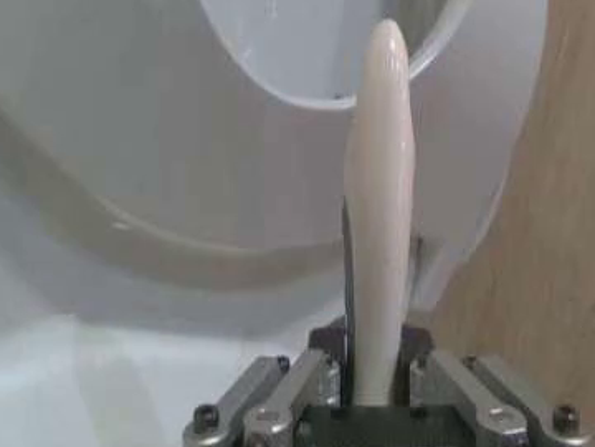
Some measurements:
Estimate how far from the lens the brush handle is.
16.5cm.
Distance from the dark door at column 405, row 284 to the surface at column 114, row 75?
I can't spot any dark door.
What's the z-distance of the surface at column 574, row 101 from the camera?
62.2cm.
